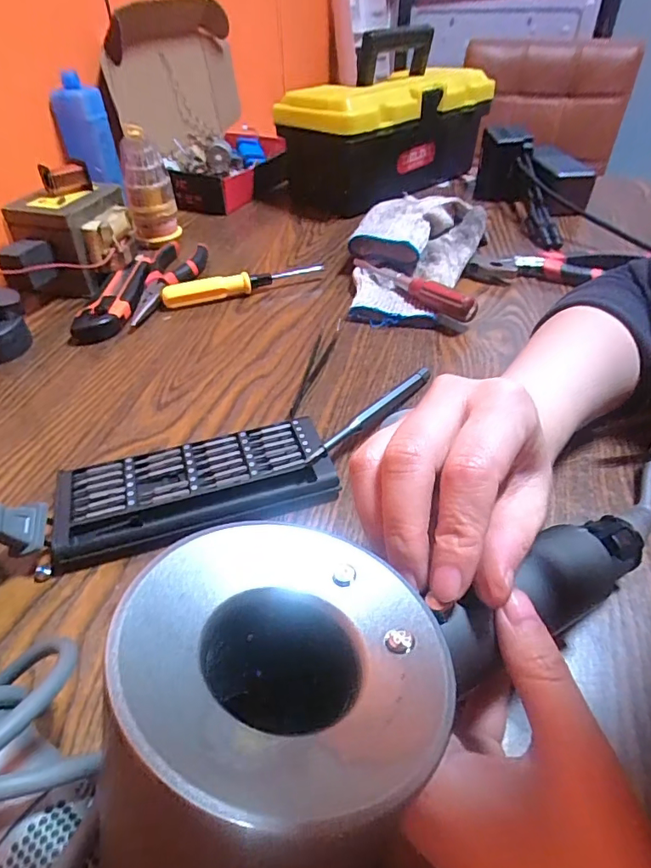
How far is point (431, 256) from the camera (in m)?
0.454
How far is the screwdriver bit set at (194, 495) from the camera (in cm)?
29.4
